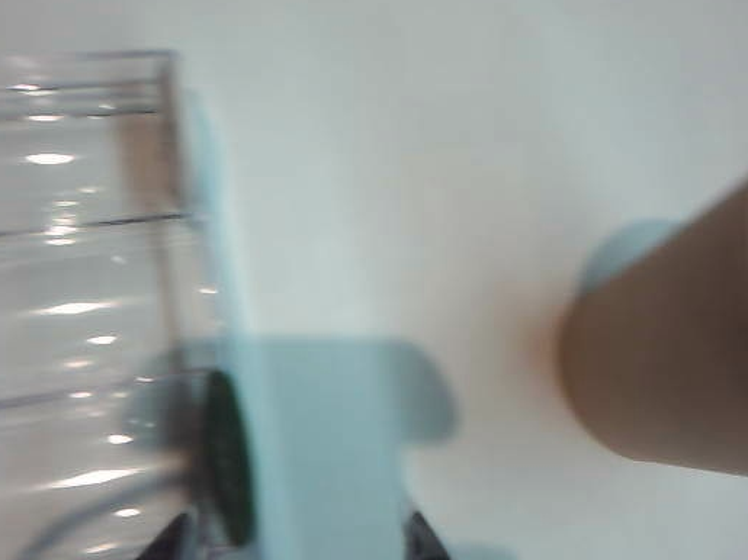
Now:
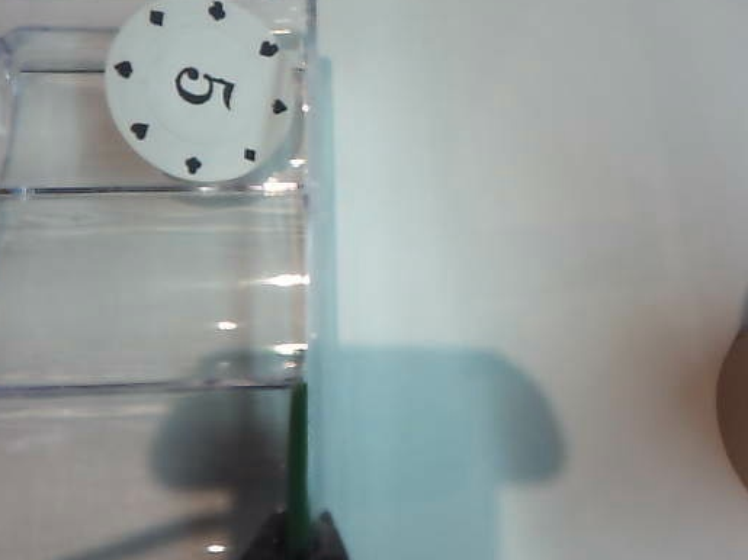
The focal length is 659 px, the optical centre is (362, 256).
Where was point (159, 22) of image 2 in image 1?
moved
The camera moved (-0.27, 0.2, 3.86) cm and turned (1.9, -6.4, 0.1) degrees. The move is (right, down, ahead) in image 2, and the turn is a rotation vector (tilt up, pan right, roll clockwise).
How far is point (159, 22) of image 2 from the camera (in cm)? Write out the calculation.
Same point in image 1: it moved, so can't triangulate
Depth ≈ 14.1 cm
